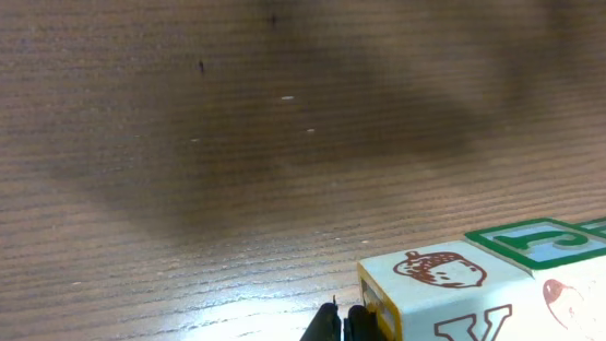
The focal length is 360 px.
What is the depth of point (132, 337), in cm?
14.7
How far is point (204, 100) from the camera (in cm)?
15.1
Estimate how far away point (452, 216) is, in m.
0.182
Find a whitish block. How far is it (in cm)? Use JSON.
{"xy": [455, 302], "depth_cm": 7.8}
